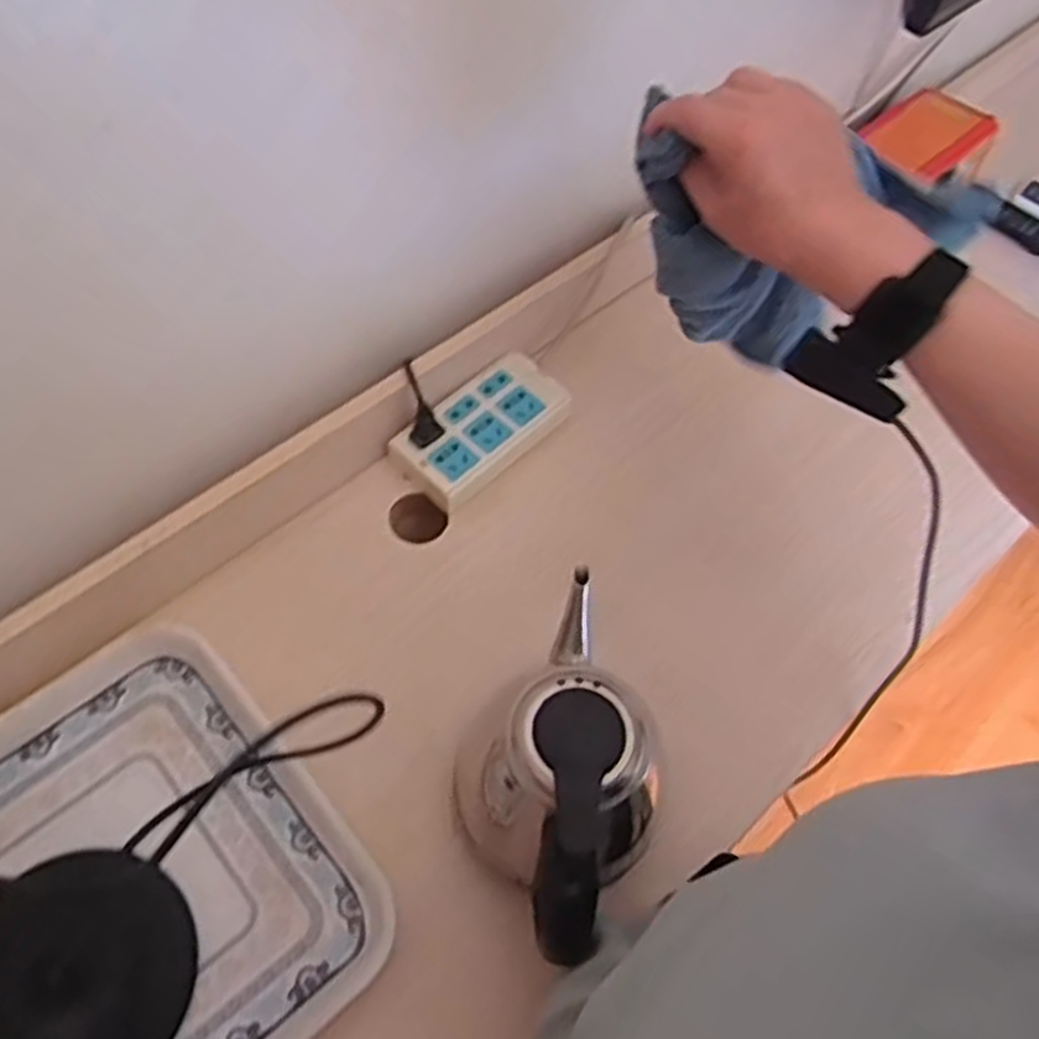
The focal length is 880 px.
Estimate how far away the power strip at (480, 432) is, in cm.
76.2
